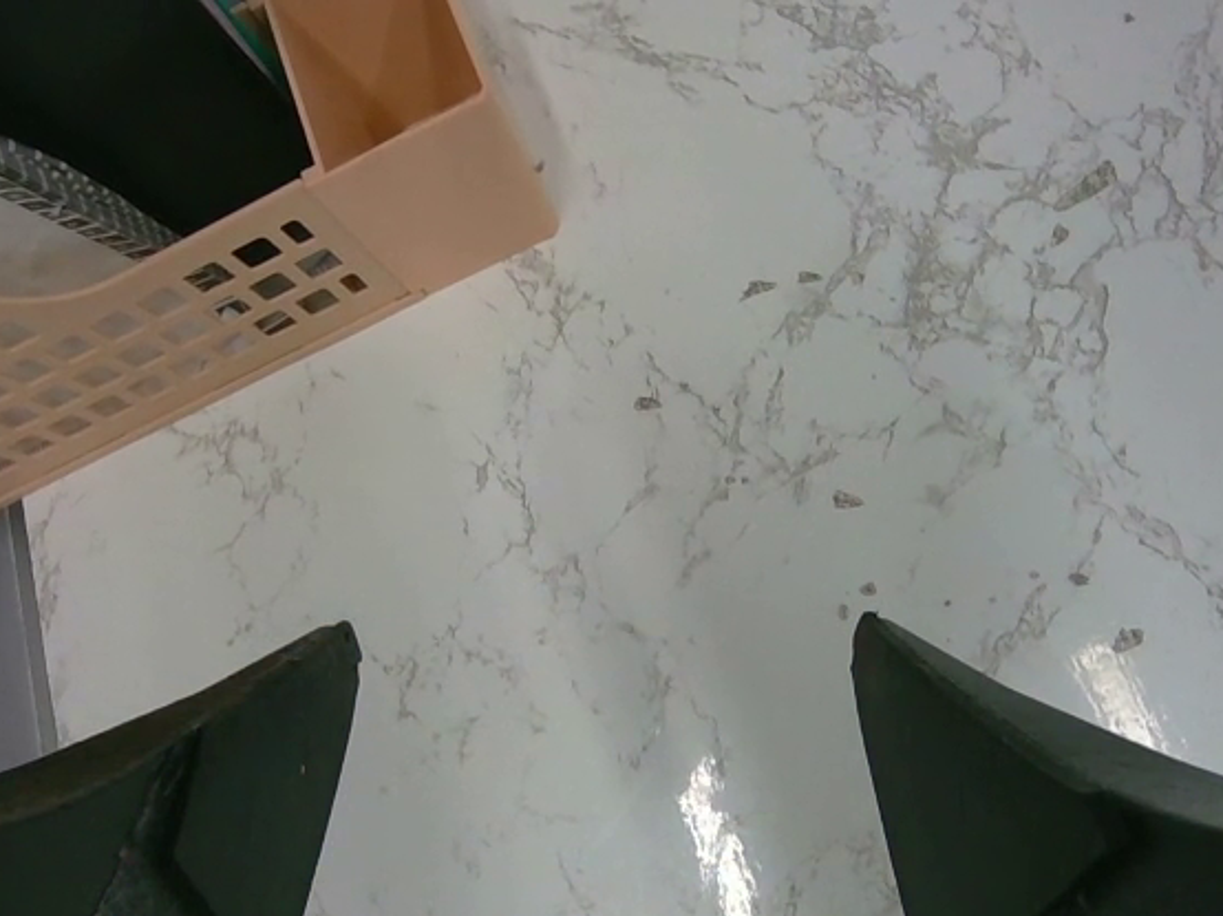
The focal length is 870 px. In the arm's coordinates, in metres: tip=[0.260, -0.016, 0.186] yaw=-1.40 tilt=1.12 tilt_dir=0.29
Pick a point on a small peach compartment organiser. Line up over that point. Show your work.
Small peach compartment organiser: pixel (16, 391)
Going straight down, the gripper lands at: (723, 687)
Offset right in the picture ≈ -0.263 m
Offset up in the picture ≈ 0.113 m
Picture right, in the arm's axes = (cos(yaw), sin(yaw)) = (cos(-1.40), sin(-1.40)) = (0.170, -0.985)
Picture up, in the arm's axes = (-sin(yaw), cos(yaw)) = (0.985, 0.170)
Move = offset right × picture right + offset up × picture up = -0.263 × (0.170, -0.985) + 0.113 × (0.985, 0.170) = (0.067, 0.278) m
Target = tip + move = (0.260, -0.016) + (0.067, 0.278) = (0.327, 0.262) m
Length of the move = √(0.067² + 0.278²) = 0.286 m
Lined up before moving (within 0.02 m)? 0.286 ≥ 0.02, so no
